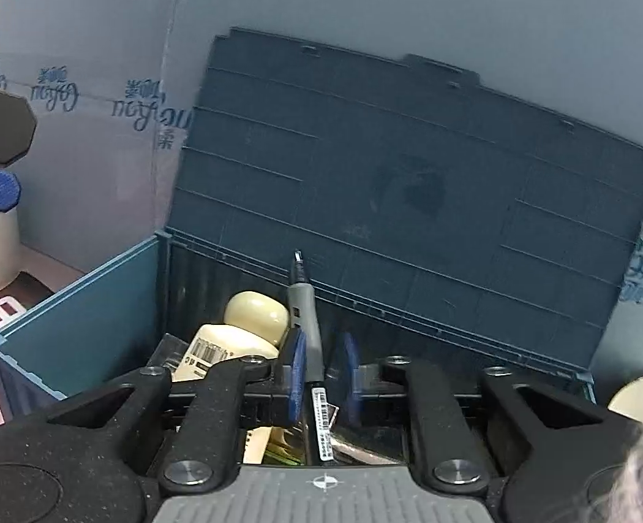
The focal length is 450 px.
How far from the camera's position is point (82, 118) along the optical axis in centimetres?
26.3

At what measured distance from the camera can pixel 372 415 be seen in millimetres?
93

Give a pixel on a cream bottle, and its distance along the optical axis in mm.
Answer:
[241,332], 171 mm

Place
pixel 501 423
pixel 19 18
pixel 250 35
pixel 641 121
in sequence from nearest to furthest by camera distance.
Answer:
pixel 501 423
pixel 641 121
pixel 250 35
pixel 19 18

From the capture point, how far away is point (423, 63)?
0.558 feet

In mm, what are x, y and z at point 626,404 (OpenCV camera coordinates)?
(146, 71, 177)

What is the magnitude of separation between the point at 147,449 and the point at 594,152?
0.18 metres

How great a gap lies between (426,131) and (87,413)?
155 millimetres

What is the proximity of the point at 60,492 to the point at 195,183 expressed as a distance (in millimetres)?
170

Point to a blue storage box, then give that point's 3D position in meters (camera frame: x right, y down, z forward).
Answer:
(82, 314), at (-0.097, 0.023, 0.167)

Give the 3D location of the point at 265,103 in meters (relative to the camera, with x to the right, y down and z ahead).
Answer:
(-0.024, -0.068, 0.189)

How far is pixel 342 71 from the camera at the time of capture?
0.587ft

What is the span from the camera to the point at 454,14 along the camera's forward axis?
16.0 centimetres

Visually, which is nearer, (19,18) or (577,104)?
(577,104)

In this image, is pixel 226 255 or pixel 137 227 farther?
pixel 137 227

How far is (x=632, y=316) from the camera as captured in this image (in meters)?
0.18

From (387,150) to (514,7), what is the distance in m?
0.08

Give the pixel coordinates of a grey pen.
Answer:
(305, 314)

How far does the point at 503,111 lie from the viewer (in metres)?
0.17

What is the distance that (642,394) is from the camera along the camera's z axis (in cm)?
18.1
